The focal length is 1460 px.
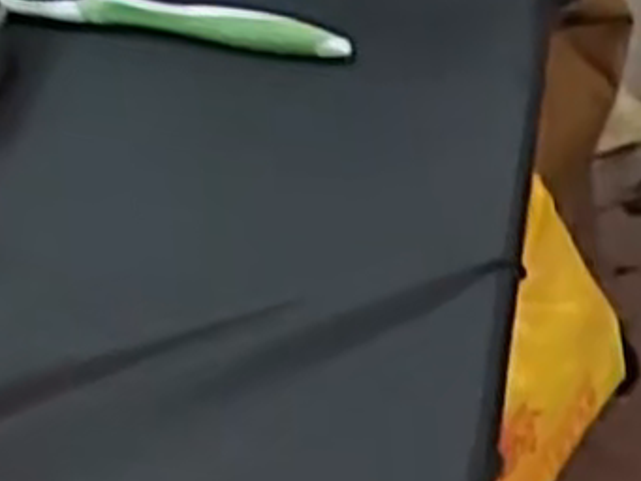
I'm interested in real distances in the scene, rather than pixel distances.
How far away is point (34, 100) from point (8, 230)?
8.4 centimetres

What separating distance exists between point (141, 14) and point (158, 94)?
4.3 cm

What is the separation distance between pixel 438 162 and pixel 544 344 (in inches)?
10.12

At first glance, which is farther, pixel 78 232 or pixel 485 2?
pixel 485 2

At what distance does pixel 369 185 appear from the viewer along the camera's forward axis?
507 millimetres

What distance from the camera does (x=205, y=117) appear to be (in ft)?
1.82

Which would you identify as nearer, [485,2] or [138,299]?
[138,299]

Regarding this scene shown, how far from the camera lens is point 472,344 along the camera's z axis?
435mm

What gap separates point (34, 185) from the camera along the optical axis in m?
0.52

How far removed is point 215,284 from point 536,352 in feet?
0.92

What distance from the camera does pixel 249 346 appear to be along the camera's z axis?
441 millimetres

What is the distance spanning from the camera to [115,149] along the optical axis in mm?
542

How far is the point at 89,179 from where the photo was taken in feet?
1.74

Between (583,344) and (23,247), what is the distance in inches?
14.41

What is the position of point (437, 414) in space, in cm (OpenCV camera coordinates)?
(3.3, 4.9, 41.4)

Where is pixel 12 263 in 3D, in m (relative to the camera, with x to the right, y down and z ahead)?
(-0.103, 0.008, 0.492)

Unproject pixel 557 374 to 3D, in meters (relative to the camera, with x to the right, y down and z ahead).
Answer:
(0.122, 0.069, 0.746)

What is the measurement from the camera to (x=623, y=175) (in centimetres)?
164.9

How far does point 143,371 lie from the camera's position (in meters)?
0.44

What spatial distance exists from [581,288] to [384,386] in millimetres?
357
